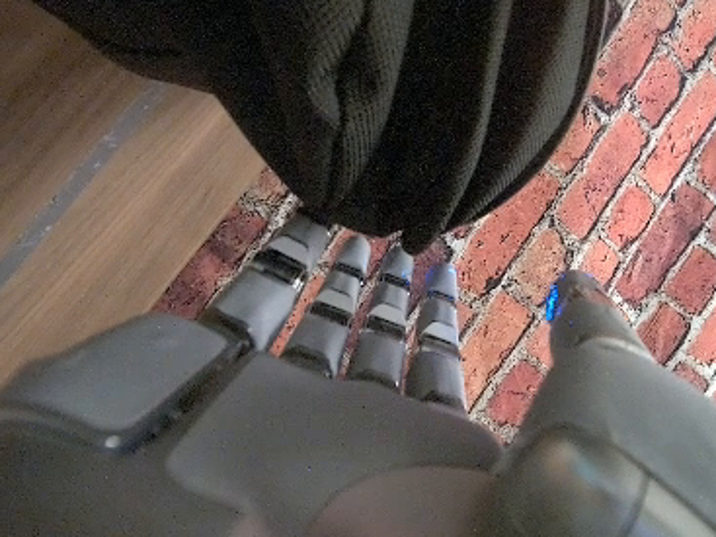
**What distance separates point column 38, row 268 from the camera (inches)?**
Roughly 12.4 in from the viewpoint.

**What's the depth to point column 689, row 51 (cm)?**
Around 56.8 cm.

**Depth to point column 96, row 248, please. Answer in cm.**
About 36.2 cm from the camera.

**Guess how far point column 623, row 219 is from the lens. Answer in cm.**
Looks like 56.6 cm.

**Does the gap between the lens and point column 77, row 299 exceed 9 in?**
yep

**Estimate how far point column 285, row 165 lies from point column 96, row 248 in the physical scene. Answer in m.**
approx 0.295 m

